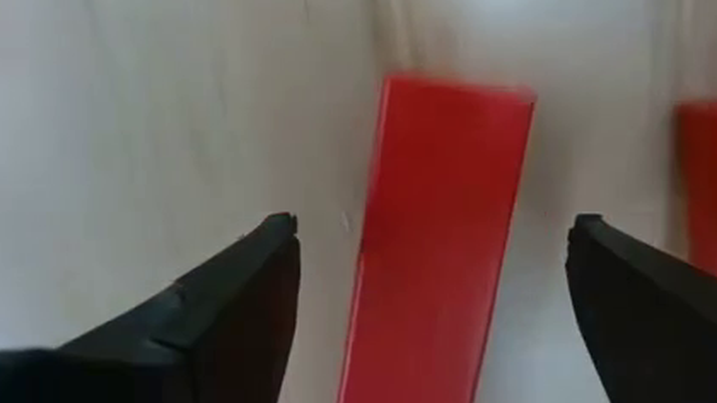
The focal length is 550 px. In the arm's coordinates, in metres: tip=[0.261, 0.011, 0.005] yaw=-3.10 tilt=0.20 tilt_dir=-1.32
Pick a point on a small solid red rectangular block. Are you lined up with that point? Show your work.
Small solid red rectangular block: pixel (451, 127)
Going straight down, the gripper lands at: (436, 238)
Offset right in the picture ≈ 0.002 m
Offset up in the picture ≈ 0.023 m
Picture right, in the arm's axes = (cos(yaw), sin(yaw)) = (cos(-3.10), sin(-3.10)) = (-0.999, -0.042)
Picture up, in the arm's axes = (-sin(yaw), cos(yaw)) = (0.042, -0.999)
Move = offset right · picture right + offset up · picture up = 0.002 · (-0.999, -0.042) + 0.023 · (0.042, -0.999) = (-0.001, -0.023) m
New position = tip + move = (0.261, 0.011) + (-0.001, -0.023) = (0.260, -0.012) m
Length of the move = √((-0.001)² + (-0.023)²) = 0.023 m
Lined up (within 0.02 m)? 0.023 ≥ 0.02, so no
